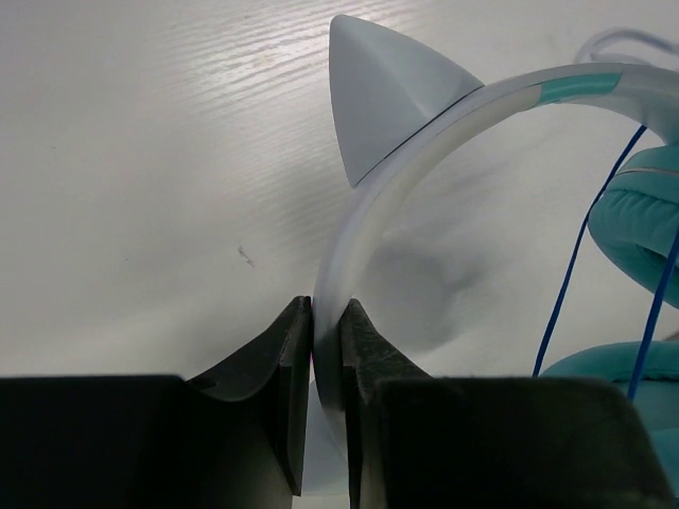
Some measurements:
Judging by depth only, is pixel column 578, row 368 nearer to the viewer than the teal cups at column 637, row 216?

No.

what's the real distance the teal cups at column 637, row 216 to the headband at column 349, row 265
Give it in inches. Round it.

4 in.

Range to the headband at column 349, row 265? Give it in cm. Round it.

12 cm.

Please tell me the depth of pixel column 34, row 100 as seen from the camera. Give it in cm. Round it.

19 cm.

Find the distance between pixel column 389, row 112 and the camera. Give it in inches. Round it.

5 in.

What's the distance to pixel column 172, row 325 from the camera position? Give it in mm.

221 mm.

